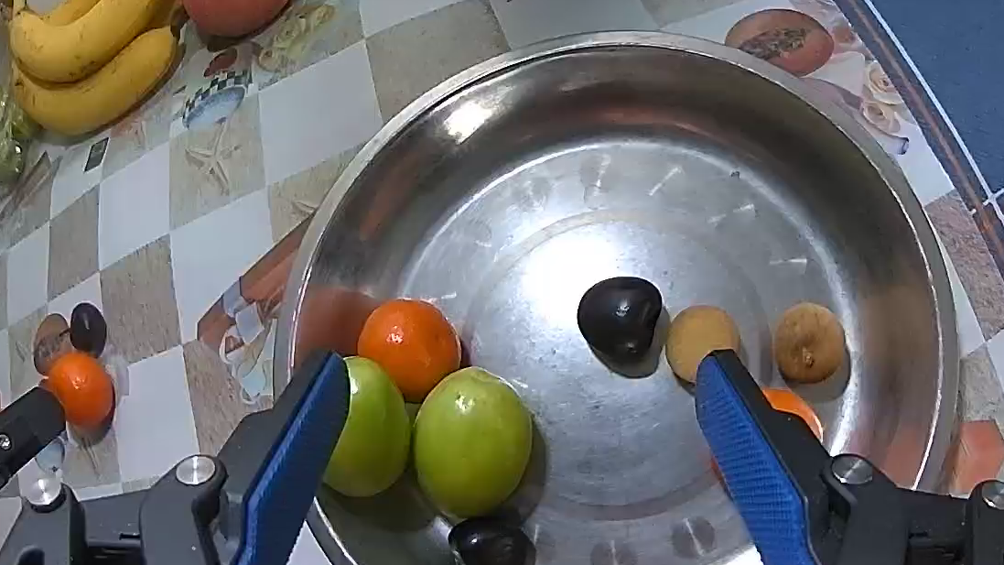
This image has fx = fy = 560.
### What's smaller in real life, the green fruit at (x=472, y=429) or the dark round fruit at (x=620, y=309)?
dark round fruit

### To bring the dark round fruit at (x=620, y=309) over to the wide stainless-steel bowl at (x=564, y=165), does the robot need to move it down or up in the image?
up

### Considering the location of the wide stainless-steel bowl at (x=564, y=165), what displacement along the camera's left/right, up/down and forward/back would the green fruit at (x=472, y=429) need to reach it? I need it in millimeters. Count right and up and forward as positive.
+32, +84, +63

